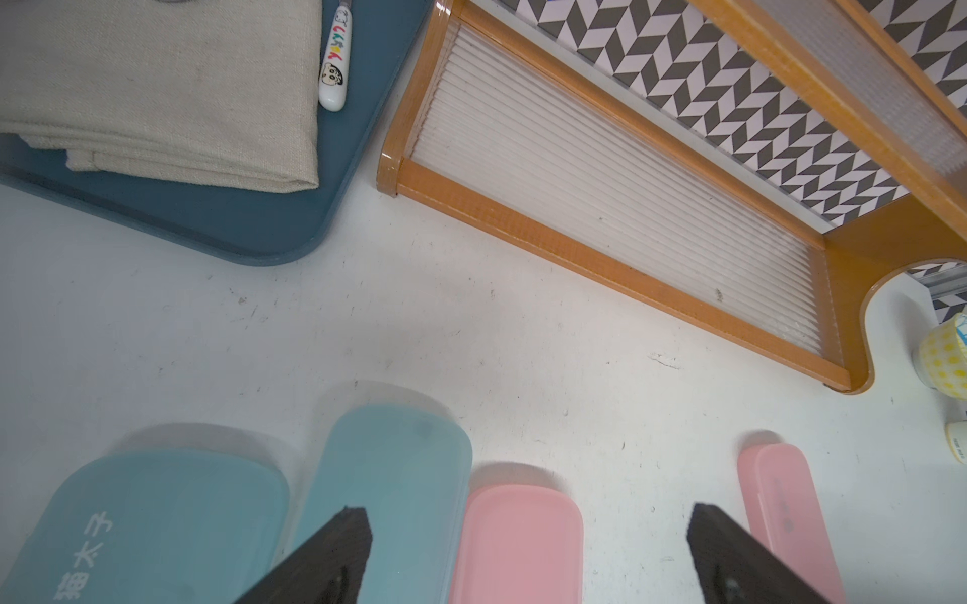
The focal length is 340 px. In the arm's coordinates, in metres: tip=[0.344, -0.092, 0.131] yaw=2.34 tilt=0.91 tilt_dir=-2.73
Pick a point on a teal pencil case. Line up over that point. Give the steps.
Teal pencil case: pixel (397, 471)
Going straight down, the gripper lands at: (431, 488)
Gap right in the picture ≈ -0.019 m
Gap up in the picture ≈ 0.009 m
Picture right, in the arm's axes = (cos(yaw), sin(yaw)) = (cos(2.34), sin(2.34)) = (-0.696, 0.718)
Picture up, in the arm's axes = (-sin(yaw), cos(yaw)) = (-0.718, -0.696)
Move = gap right × picture right + gap up × picture up = -0.019 × (-0.696, 0.718) + 0.009 × (-0.718, -0.696) = (0.007, -0.020) m
Goal = tip + move = (0.344, -0.092) + (0.007, -0.020) = (0.351, -0.112) m
Distance to move = √(0.007² + (-0.020)²) = 0.021 m
Lined up to begin with (within 0.02 m)? 0.021 ≥ 0.02, so no
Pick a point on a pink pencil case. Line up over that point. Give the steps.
Pink pencil case: pixel (524, 543)
Going straight down, the gripper lands at: (431, 488)
Gap right in the picture ≈ 0.059 m
Gap up in the picture ≈ -0.029 m
Picture right, in the arm's axes = (cos(yaw), sin(yaw)) = (cos(2.34), sin(2.34)) = (-0.696, 0.718)
Picture up, in the arm's axes = (-sin(yaw), cos(yaw)) = (-0.718, -0.696)
Move = gap right × picture right + gap up × picture up = 0.059 × (-0.696, 0.718) + (-0.029) × (-0.718, -0.696) = (-0.020, 0.063) m
Goal = tip + move = (0.344, -0.092) + (-0.020, 0.063) = (0.324, -0.029) m
Distance to move = √((-0.020)² + 0.063²) = 0.066 m
Lined up to begin with (within 0.02 m)? 0.066 ≥ 0.02, so no
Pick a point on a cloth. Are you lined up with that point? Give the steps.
Cloth: pixel (157, 94)
Going straight down, the gripper lands at: (431, 488)
Gap right in the picture ≈ -0.164 m
Gap up in the picture ≈ 0.184 m
Picture right, in the arm's axes = (cos(yaw), sin(yaw)) = (cos(2.34), sin(2.34)) = (-0.696, 0.718)
Picture up, in the arm's axes = (-sin(yaw), cos(yaw)) = (-0.718, -0.696)
Move = gap right × picture right + gap up × picture up = -0.164 × (-0.696, 0.718) + 0.184 × (-0.718, -0.696) = (-0.018, -0.246) m
Goal = tip + move = (0.344, -0.092) + (-0.018, -0.246) = (0.326, -0.338) m
Distance to move = √((-0.018)² + (-0.246)²) = 0.247 m
Lined up (within 0.02 m)? 0.247 ≥ 0.02, so no
